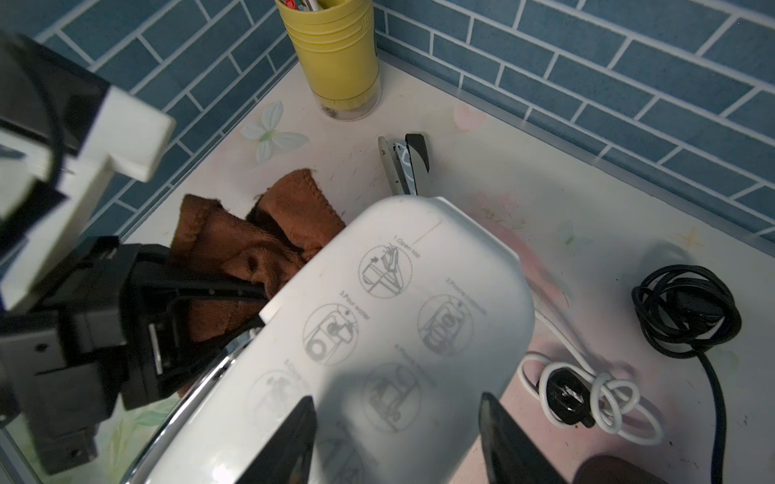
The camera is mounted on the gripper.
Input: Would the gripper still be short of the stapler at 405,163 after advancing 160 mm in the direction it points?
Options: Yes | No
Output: Yes
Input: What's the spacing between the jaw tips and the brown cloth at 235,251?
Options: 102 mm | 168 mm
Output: 102 mm
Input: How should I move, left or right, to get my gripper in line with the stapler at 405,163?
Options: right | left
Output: right
